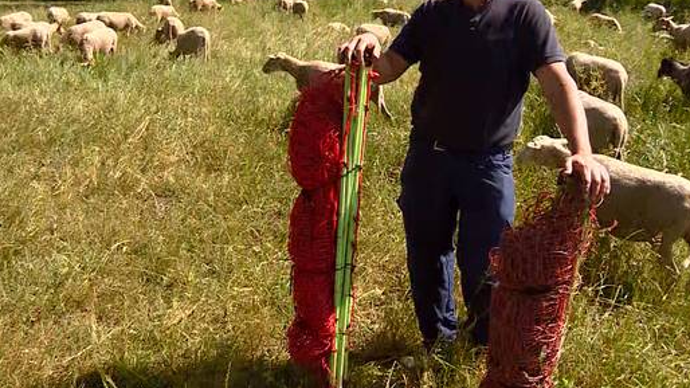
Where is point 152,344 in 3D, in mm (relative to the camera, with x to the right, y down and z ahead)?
(-1002, 780, 3310)

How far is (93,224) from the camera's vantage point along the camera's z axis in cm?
448

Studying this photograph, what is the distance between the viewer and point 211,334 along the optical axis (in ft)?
11.2

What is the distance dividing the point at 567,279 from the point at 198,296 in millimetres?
2189

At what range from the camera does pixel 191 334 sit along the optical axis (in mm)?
3394

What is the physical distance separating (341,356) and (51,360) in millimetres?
1436

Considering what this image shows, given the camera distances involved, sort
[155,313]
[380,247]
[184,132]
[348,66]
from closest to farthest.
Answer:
[348,66] < [155,313] < [380,247] < [184,132]

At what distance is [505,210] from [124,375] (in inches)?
76.5

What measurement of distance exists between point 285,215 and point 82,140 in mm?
2201

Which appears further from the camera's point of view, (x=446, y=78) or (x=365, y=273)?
(x=365, y=273)

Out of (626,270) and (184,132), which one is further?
(184,132)

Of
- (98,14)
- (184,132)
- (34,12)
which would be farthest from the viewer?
(34,12)

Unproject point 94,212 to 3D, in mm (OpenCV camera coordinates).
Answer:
(-1878, 142, 4709)

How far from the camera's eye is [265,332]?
3413mm

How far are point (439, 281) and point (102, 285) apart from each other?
2.04m

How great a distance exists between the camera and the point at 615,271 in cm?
403

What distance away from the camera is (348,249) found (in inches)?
107

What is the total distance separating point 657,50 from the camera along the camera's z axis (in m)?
9.40

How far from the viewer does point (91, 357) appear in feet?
10.3

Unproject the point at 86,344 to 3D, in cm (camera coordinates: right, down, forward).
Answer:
(-133, 77, 325)

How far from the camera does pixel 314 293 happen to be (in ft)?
8.93

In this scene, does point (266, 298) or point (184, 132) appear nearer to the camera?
point (266, 298)

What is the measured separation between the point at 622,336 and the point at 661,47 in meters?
7.89
